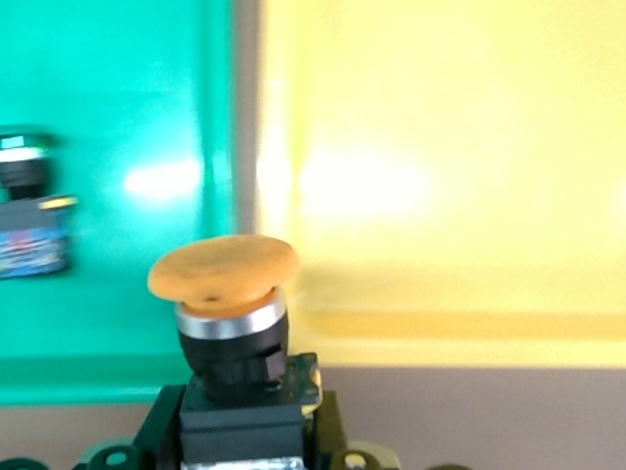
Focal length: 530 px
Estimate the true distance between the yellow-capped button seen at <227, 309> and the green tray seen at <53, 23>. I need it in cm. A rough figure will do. 24 centimeters
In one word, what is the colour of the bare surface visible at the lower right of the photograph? Grey
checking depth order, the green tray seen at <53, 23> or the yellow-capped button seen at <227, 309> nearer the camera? the yellow-capped button
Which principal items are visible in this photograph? Two push buttons, a green tray, a yellow tray and gripper fingers
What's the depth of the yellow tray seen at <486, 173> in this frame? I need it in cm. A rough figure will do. 31 centimeters
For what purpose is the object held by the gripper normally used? It is normally pressed by hand to operate or stop a machine.
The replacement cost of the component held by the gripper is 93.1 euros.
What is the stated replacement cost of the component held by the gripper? The stated replacement cost is 93.1 euros.
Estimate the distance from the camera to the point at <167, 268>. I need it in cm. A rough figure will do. 14 centimeters
